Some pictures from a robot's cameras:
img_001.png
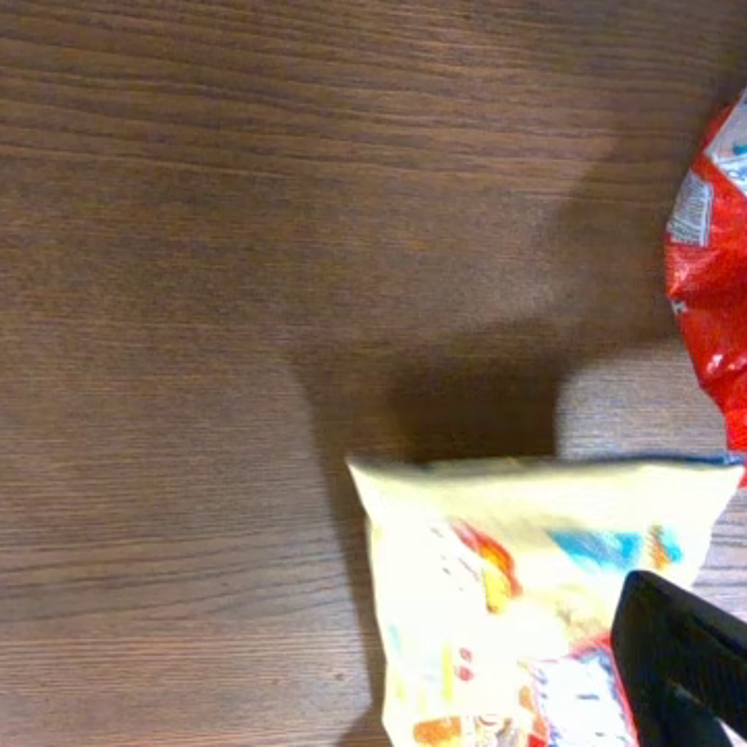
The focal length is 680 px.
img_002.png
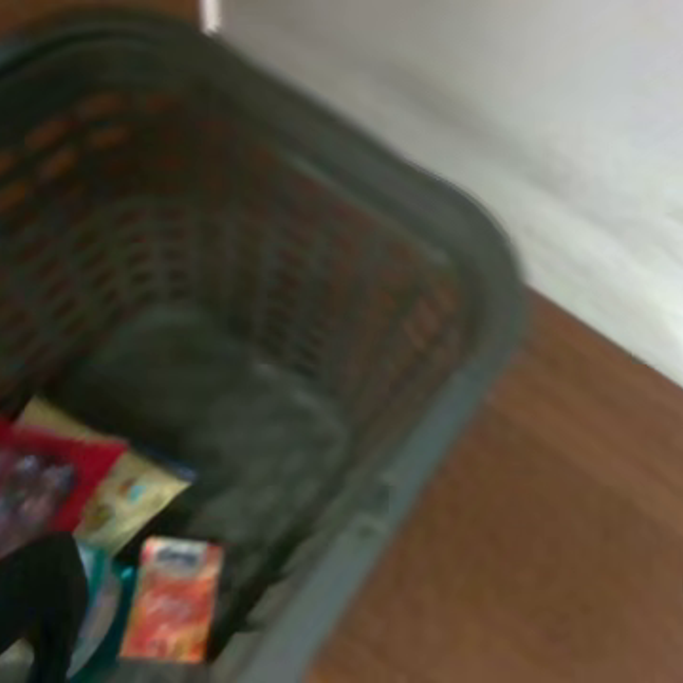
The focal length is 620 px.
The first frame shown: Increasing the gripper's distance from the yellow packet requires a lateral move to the left.
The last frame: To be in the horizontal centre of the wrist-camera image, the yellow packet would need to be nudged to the right.
